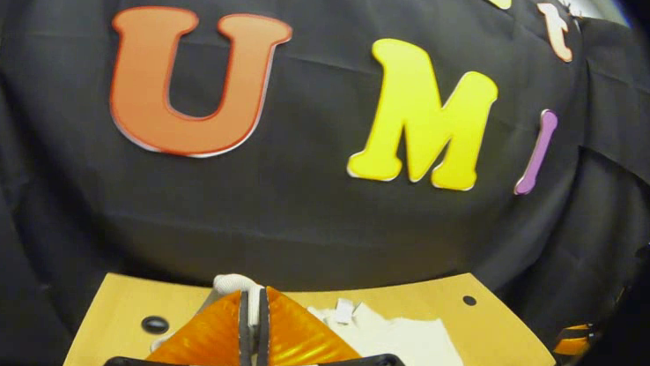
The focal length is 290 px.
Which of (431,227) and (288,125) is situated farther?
(431,227)

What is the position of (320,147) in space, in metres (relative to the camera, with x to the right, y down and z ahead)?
(-0.008, -0.071, 0.502)

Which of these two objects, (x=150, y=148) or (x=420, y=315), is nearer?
(x=150, y=148)

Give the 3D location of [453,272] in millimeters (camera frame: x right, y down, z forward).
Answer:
(425, 319, 798)

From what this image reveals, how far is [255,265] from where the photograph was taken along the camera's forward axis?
0.555 m

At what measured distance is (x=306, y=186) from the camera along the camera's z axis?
0.520 m

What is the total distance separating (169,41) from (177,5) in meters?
0.080

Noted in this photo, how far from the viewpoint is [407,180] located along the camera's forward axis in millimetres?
571

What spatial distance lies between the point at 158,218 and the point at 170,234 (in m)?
0.044

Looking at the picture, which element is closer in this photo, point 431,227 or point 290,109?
point 290,109

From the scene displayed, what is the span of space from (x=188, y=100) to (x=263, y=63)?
148 millimetres

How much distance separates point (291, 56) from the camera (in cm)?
44.1

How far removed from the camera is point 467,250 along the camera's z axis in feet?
2.456

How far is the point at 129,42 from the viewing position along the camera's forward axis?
335mm

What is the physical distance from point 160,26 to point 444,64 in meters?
0.553

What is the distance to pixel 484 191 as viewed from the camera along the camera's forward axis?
0.656m

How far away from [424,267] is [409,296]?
9.7 centimetres

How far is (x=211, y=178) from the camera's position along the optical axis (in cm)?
46.8

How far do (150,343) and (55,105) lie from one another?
0.509m

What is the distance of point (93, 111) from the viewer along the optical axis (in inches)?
13.59

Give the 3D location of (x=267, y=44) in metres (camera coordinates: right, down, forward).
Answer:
(-0.087, -0.270, 0.423)
